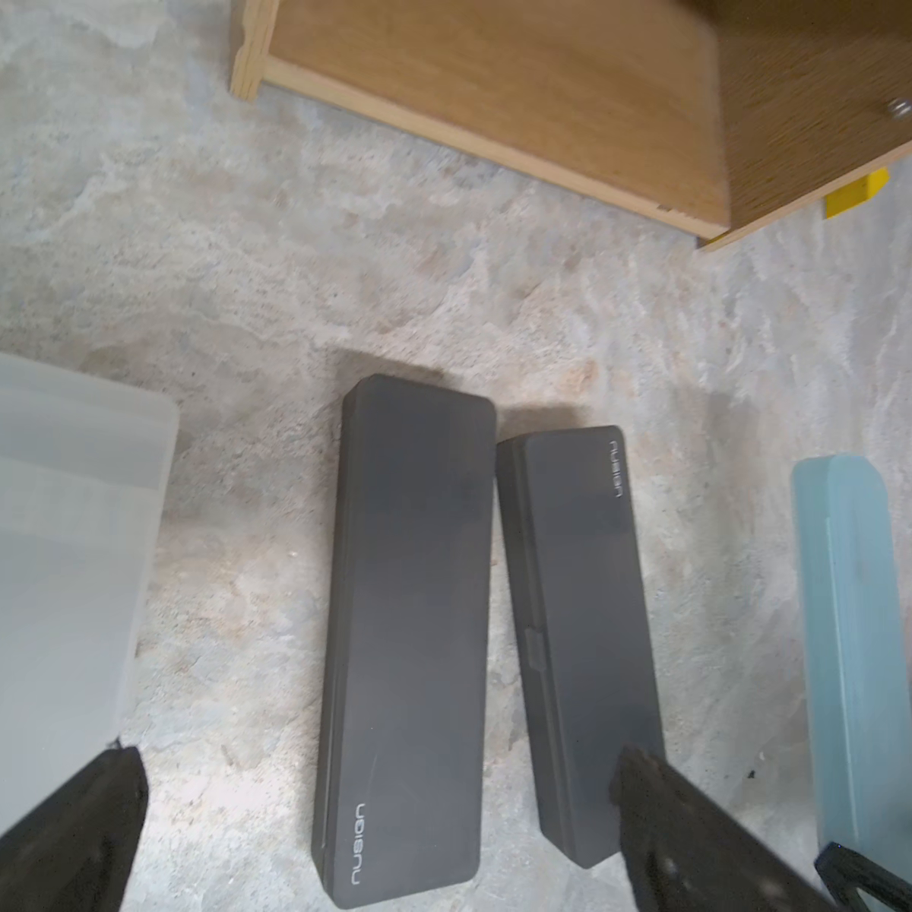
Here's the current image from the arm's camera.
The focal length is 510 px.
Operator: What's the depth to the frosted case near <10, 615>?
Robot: Close to 155 mm.
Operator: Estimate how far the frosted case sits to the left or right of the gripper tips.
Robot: Best guess: 114 mm left.
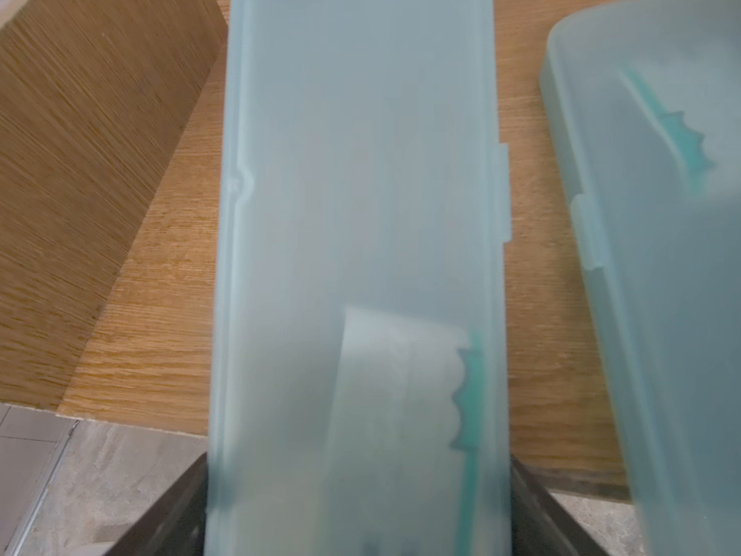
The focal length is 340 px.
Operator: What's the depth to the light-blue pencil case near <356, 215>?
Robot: Close to 89 mm.
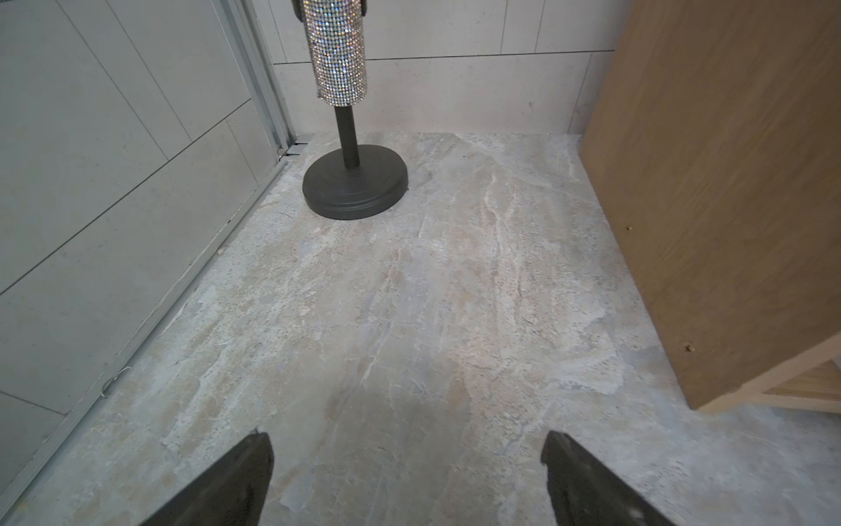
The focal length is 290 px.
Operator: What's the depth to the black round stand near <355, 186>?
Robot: Close to 291 mm.
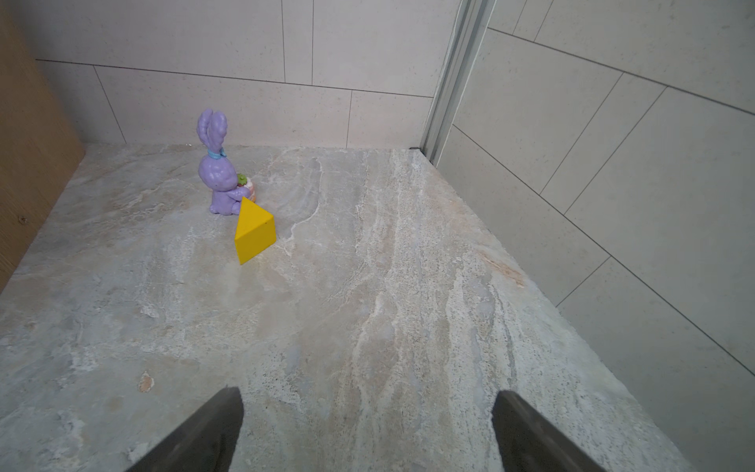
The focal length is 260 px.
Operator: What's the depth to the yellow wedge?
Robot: Close to 230 mm.
